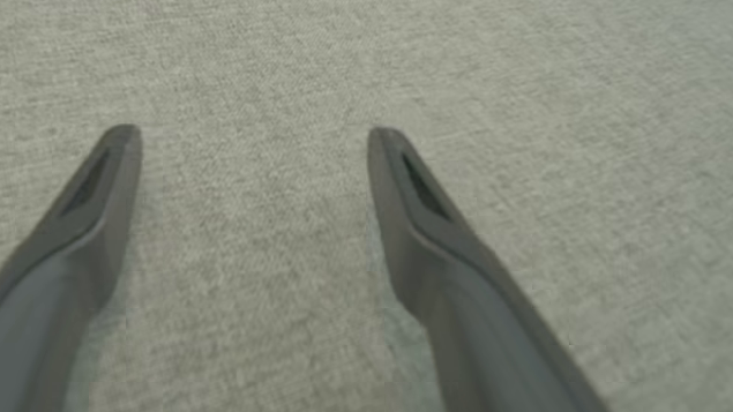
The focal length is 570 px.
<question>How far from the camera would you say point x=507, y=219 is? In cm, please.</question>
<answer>13 centimetres.</answer>
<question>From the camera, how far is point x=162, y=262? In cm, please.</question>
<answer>9 centimetres.</answer>
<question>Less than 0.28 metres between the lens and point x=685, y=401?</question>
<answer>Yes.</answer>
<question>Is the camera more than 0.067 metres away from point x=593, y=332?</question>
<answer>Yes.</answer>
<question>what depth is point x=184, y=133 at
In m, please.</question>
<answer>0.11 metres.</answer>
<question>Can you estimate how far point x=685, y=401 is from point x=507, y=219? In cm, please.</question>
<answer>4 centimetres.</answer>
